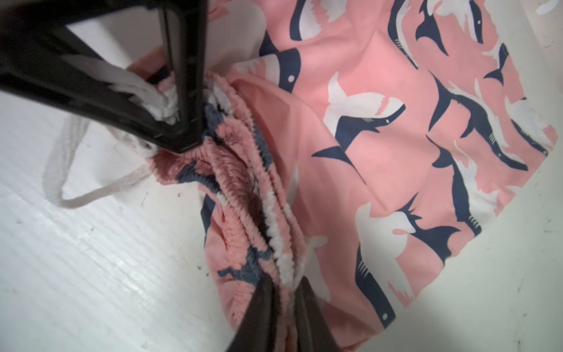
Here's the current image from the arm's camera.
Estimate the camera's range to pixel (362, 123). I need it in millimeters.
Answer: That's 168 mm.
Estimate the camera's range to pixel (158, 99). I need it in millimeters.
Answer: That's 79 mm.
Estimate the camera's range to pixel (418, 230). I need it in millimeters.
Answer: That's 185 mm.
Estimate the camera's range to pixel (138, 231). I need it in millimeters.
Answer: That's 109 mm.
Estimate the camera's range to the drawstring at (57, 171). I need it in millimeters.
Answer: That's 97 mm.
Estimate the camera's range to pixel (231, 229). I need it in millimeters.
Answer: That's 95 mm.
